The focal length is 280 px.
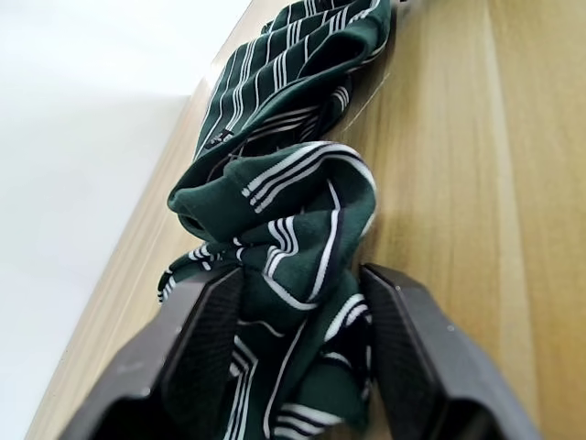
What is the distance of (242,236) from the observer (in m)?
0.114

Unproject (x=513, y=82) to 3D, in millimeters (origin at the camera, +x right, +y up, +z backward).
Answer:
(86, 63, -110)

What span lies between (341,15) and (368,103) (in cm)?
6.2

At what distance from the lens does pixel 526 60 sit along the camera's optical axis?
11.0 cm

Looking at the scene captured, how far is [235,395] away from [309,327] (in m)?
0.035

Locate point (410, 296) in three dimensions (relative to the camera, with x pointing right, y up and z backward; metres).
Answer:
(0.029, -0.014, -0.070)

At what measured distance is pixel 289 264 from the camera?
3.65 inches

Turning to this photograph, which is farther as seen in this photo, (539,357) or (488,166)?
(488,166)

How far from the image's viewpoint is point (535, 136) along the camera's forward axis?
0.096 metres

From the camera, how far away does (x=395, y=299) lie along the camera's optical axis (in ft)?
0.229

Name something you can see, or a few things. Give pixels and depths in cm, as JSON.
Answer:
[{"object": "shirt", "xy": [293, 230], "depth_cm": 9.7}]

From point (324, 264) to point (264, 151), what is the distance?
8.8 cm

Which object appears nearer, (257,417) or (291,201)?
(257,417)

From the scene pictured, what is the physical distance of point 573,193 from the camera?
8.3 cm

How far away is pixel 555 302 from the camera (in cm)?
7.6

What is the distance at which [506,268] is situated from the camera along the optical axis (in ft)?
0.281

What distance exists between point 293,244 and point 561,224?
8.1cm

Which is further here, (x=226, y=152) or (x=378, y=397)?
(x=226, y=152)
